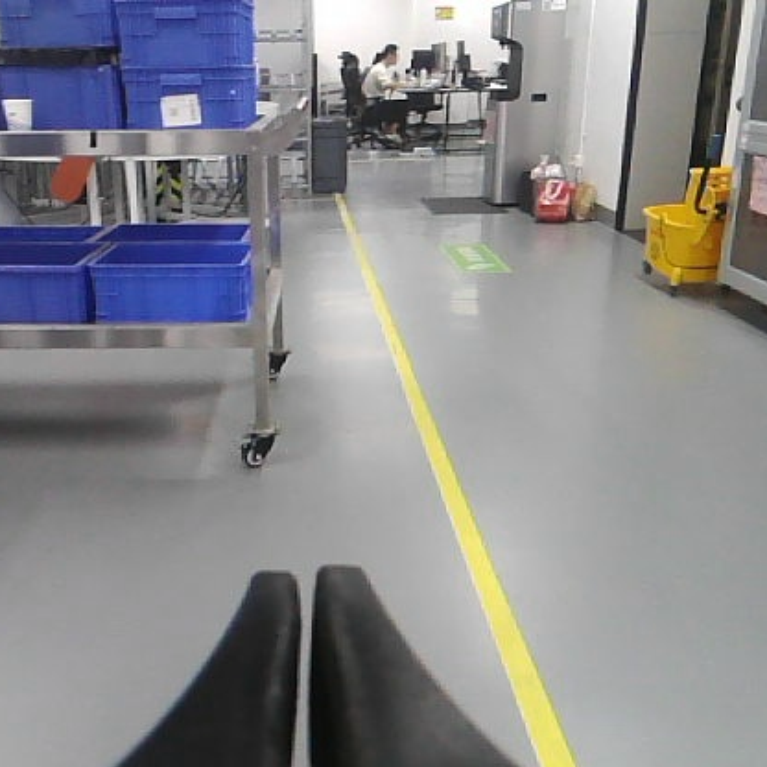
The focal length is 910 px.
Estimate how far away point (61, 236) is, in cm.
272.9
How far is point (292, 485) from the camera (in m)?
2.315
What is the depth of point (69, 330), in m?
2.289
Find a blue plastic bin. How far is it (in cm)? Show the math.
Pixel: (144, 281)
Edges: (94, 283), (251, 283)
Apparent size = 251 - 94 = 157 px
Actual size ≈ 40.1 cm
Depth = focal length × actual size / apparent size = 910 × 40.1 / 157 = 232.4 cm
